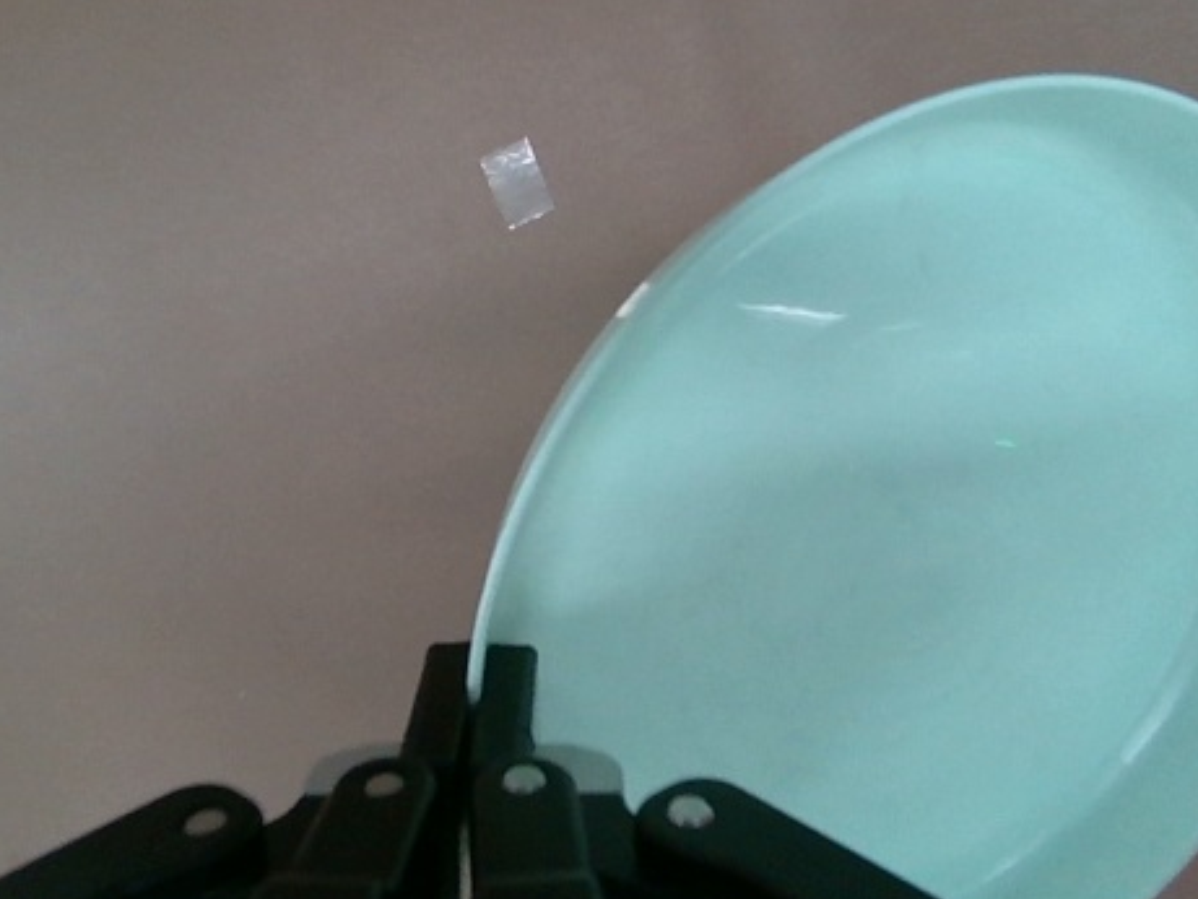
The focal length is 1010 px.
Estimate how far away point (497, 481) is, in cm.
41.9
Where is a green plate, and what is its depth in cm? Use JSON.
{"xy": [955, 518], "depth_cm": 18.3}
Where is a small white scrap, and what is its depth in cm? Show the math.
Position in the image: (518, 183)
Edge pixels: (502, 146), (532, 221)
Size in the image = sqrt((532 - 502)**2 + (221 - 146)**2) = 81 px
Real size ~ 3.0 cm
Distance from the camera = focal length * real size / size in the image = 1010 * 3.0 / 81 = 37.4 cm
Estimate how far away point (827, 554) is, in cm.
17.8
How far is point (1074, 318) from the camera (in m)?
0.176
